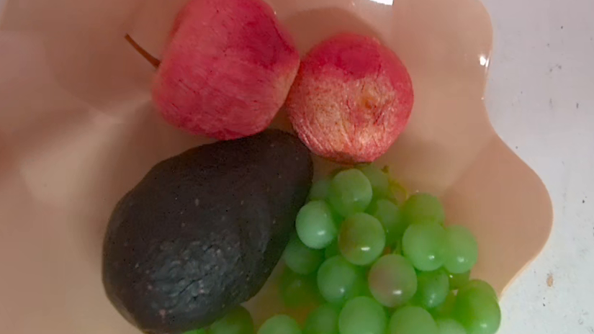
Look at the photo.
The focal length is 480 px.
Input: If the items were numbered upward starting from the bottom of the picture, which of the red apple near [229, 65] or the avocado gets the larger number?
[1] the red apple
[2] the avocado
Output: 1
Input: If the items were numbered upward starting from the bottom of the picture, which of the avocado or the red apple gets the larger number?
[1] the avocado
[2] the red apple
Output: 2
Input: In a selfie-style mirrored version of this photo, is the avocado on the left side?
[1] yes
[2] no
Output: 2
